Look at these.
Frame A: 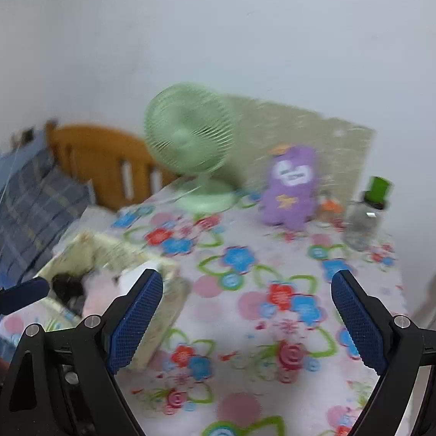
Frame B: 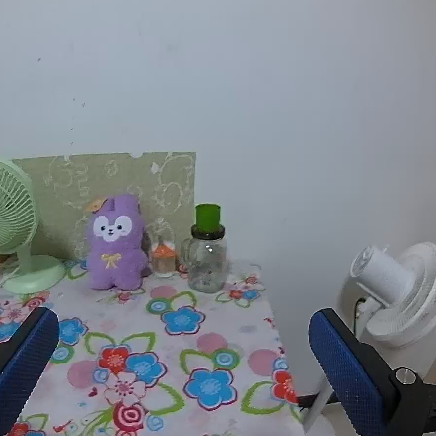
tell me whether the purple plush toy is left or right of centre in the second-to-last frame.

right

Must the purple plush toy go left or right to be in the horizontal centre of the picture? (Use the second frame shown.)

right

